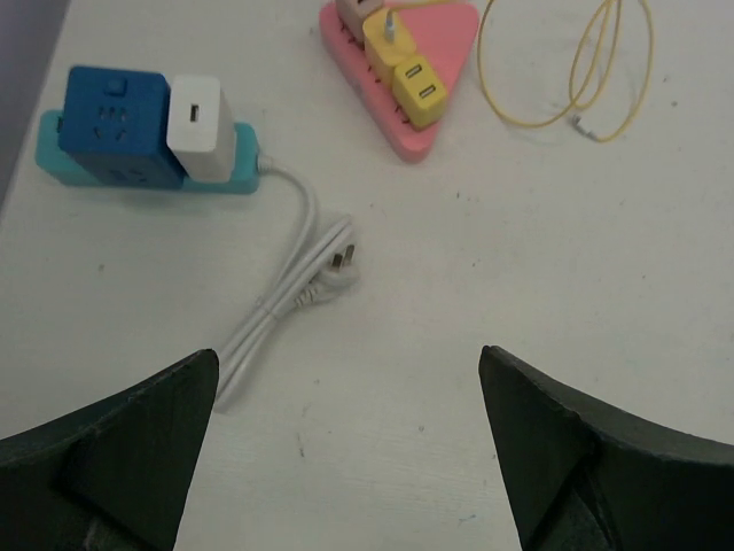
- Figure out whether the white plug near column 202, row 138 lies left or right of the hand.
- Left, as far as I can tell.
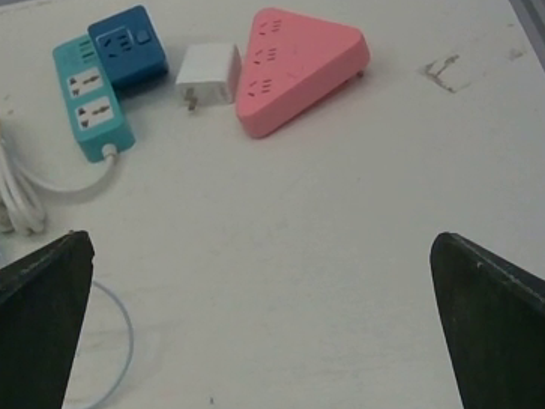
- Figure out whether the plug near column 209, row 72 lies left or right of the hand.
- Left, as far as I can tell.
